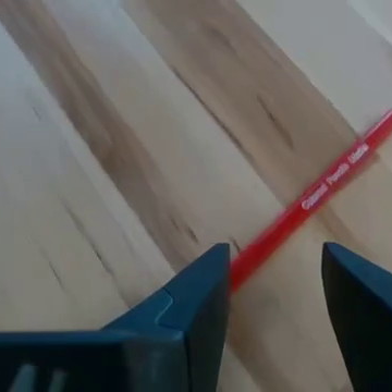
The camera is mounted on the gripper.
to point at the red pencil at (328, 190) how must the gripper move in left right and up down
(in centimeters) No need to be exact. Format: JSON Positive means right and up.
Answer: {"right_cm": 2, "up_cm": 1}
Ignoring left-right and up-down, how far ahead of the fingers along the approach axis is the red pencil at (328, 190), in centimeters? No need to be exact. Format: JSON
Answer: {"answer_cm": 3}
